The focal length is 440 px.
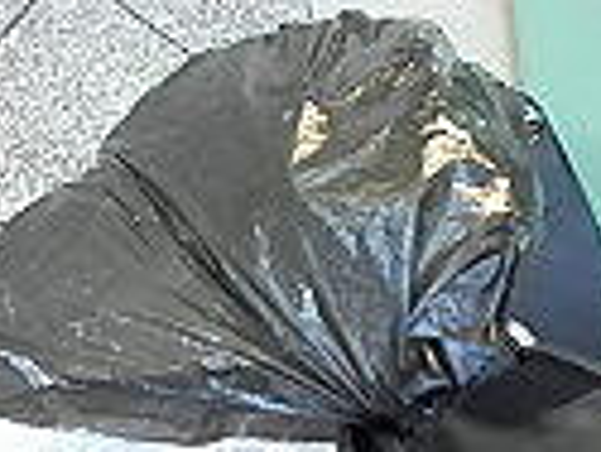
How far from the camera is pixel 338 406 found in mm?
127

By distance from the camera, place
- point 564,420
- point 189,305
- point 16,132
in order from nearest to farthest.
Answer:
point 564,420
point 189,305
point 16,132

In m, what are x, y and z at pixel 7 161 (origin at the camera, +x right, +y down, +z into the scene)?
(-0.458, -0.102, 0.683)

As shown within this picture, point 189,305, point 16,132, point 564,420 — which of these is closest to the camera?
point 564,420

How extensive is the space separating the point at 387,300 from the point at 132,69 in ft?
2.57

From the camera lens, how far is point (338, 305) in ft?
0.42

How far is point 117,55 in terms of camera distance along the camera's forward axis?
775mm

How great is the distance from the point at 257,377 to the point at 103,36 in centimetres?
81.3

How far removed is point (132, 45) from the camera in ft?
2.58

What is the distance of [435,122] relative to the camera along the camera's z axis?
0.15 m

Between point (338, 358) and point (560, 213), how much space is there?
1.910 feet

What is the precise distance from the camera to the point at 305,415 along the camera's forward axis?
5.25 inches

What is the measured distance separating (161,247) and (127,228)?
0.070 feet

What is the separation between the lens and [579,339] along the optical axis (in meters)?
0.51

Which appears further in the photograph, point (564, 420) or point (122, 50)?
point (122, 50)

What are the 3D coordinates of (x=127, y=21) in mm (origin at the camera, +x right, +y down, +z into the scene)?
(-313, -370, 790)

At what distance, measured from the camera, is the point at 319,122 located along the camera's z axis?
0.15m

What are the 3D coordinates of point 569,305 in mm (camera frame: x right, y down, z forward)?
(334, 99, 539)

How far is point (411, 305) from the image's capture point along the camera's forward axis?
12.4cm

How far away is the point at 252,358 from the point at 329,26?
153 millimetres

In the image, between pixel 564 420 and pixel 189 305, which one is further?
pixel 189 305

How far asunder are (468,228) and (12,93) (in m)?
0.80

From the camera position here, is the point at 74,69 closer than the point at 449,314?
No
